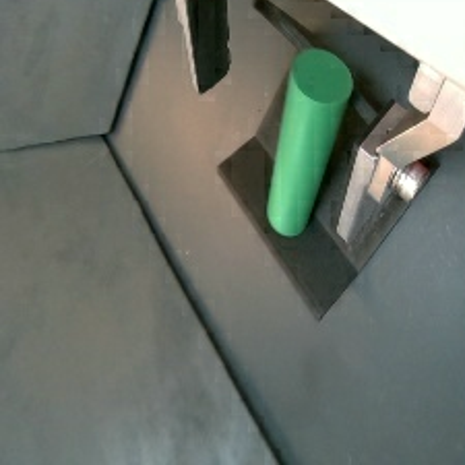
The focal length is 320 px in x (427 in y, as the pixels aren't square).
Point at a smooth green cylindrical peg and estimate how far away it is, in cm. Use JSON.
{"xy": [321, 85], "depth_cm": 16.3}
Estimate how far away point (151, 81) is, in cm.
35.7
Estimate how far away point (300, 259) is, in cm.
23.7
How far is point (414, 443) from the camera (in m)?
0.228
